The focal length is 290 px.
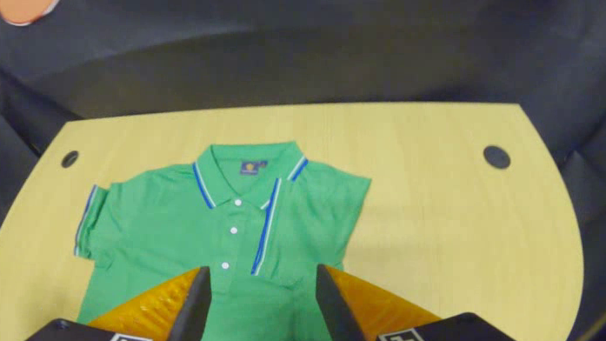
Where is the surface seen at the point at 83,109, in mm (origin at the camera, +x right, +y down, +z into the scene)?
(-526, -163, 512)

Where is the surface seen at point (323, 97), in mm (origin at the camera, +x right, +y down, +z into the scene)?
(41, -147, 493)

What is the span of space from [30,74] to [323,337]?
0.81 metres

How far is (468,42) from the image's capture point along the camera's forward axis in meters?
0.36

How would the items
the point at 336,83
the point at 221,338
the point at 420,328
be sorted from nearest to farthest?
the point at 420,328 < the point at 221,338 < the point at 336,83

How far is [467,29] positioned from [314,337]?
520 mm

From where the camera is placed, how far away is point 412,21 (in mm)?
341

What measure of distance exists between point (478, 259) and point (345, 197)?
21.2 cm

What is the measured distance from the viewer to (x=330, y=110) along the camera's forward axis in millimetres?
500

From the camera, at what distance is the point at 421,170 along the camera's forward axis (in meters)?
0.40

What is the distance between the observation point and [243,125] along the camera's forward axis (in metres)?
0.49

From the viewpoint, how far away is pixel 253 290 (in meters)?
0.29

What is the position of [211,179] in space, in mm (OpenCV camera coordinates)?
(-135, 17, 405)

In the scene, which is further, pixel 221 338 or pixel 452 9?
pixel 452 9

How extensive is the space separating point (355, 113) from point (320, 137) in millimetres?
89

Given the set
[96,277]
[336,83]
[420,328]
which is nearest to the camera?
[420,328]

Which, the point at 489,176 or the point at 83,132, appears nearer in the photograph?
the point at 489,176

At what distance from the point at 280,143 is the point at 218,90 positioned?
17.0cm

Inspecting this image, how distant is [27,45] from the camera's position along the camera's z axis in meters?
0.32

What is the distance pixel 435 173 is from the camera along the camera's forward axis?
389 millimetres

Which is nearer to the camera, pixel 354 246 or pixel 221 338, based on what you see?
pixel 221 338

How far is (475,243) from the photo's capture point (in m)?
0.31

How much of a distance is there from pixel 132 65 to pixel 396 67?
470 millimetres
